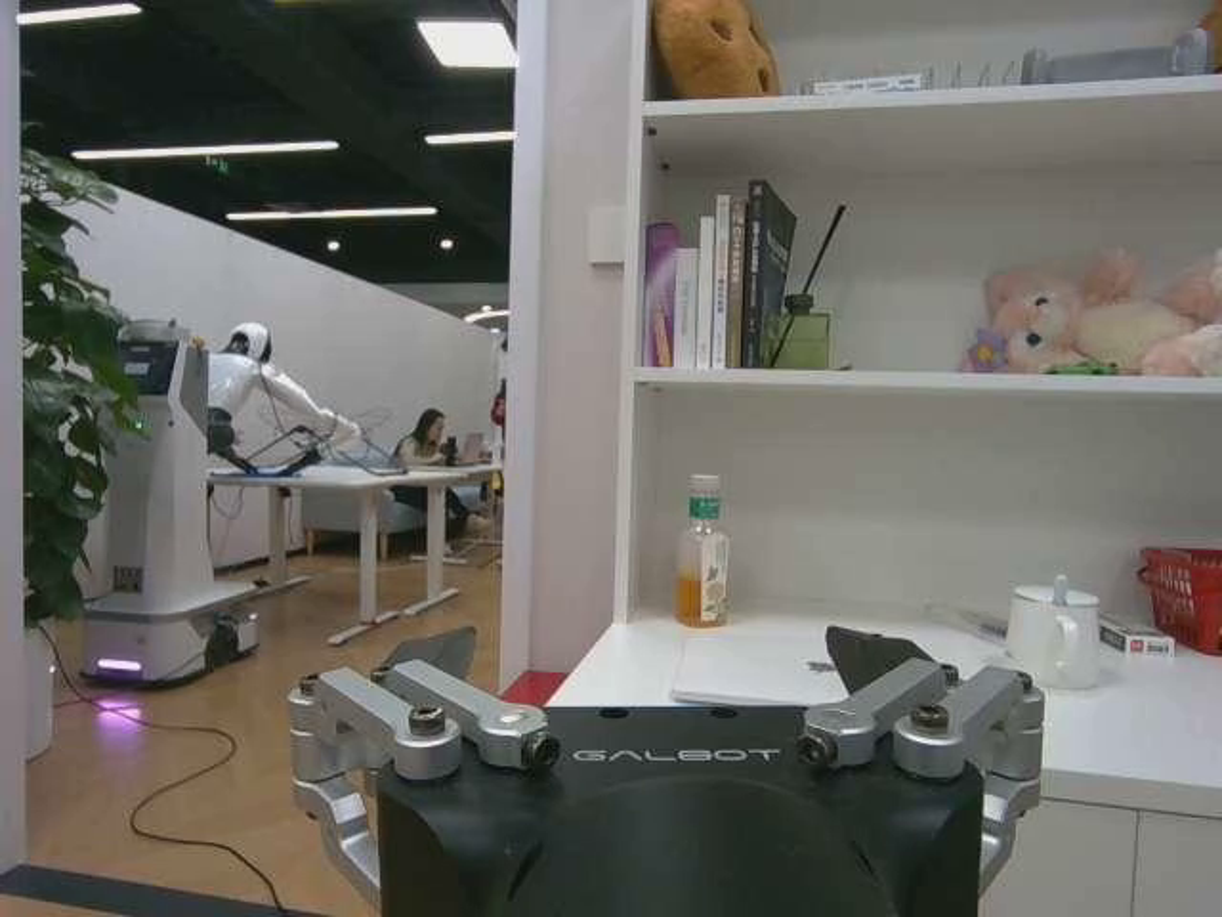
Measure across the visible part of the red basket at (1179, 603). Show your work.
Physical size: about 12.5 cm
Edges: (1179, 549), (1179, 640)
Size in pixels = 640 - 549 = 91 px
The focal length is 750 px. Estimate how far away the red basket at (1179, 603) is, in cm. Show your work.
Depth = focal length * physical size / size in pixels = 750 * 12.5 / 91 = 103.0 cm
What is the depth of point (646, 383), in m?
1.033
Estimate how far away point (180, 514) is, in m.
2.721
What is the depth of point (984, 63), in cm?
110.3
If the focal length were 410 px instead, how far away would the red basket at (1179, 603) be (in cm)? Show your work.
Depth = focal length * physical size / size in pixels = 410 * 12.5 / 91 = 56.3 cm
